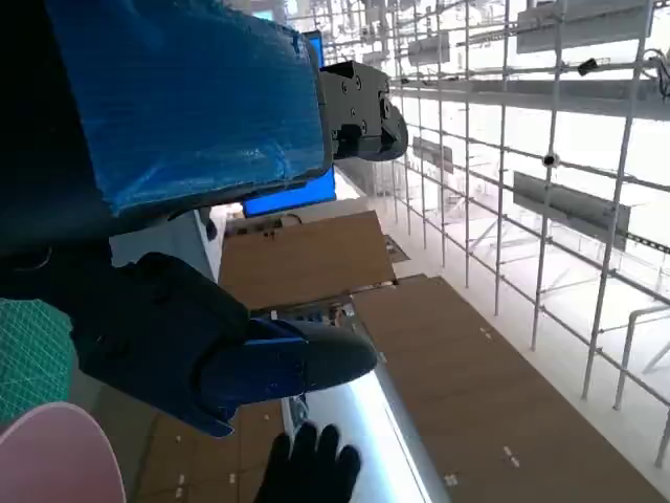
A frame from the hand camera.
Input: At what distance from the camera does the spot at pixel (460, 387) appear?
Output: Close to 2412 millimetres.
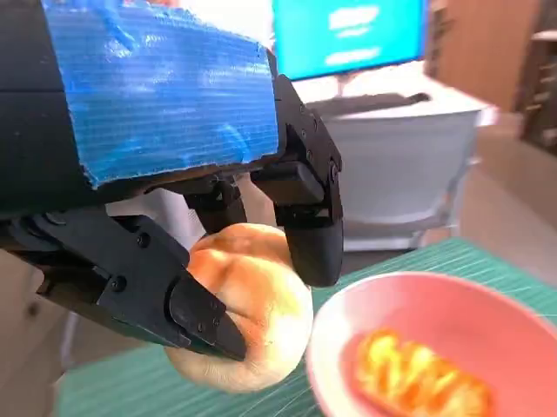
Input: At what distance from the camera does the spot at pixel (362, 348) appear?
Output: Close to 327 millimetres.
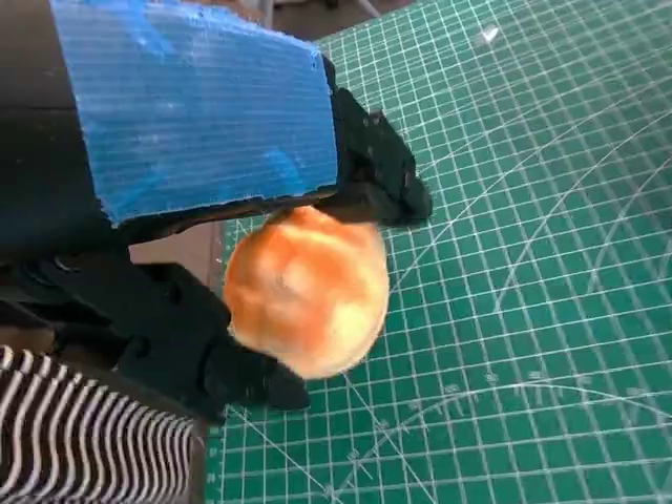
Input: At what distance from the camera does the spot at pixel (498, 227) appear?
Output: Close to 184 millimetres.
